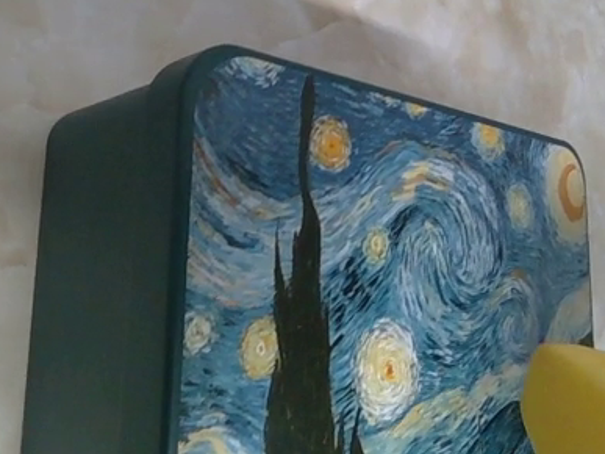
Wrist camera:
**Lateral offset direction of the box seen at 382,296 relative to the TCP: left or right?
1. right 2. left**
1

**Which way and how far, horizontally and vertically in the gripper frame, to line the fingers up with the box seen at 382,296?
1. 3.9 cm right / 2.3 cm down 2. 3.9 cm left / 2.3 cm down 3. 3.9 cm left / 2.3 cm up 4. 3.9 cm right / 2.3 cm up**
1

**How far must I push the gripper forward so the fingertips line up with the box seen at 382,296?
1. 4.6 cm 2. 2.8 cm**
1

